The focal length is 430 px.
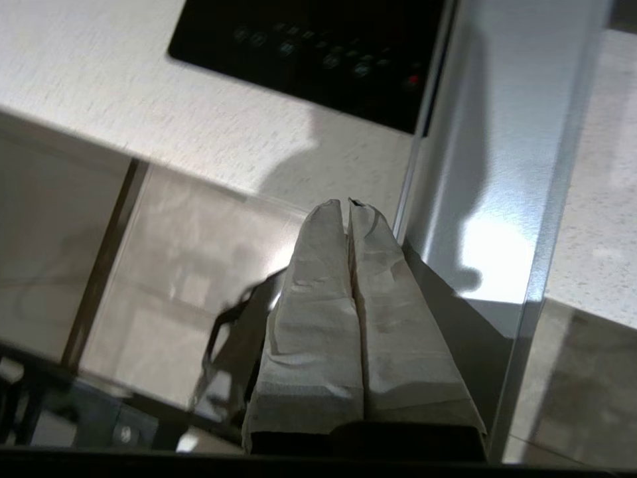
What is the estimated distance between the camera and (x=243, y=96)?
0.410m

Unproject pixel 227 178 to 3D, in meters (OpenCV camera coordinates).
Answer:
(-0.089, -0.059, 0.412)

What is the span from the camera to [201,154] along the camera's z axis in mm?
417

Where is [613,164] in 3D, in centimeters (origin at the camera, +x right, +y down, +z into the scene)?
(24.0, -6.0, 35.4)

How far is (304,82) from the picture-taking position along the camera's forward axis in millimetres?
399

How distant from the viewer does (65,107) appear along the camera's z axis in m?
0.442

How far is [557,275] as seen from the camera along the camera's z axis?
357mm

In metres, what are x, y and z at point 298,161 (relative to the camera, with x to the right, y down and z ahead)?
(-0.019, -0.072, 0.401)

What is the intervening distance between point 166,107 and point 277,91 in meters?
0.116

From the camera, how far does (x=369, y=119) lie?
0.388m

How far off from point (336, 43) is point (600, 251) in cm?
28.9

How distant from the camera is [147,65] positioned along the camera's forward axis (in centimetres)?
42.9

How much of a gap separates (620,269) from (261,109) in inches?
13.37

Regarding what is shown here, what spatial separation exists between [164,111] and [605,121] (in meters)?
0.397

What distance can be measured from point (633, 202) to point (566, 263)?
0.232ft

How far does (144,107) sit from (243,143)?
115mm

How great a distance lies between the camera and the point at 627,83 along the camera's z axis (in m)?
0.353

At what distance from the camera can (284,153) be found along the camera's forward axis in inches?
15.87
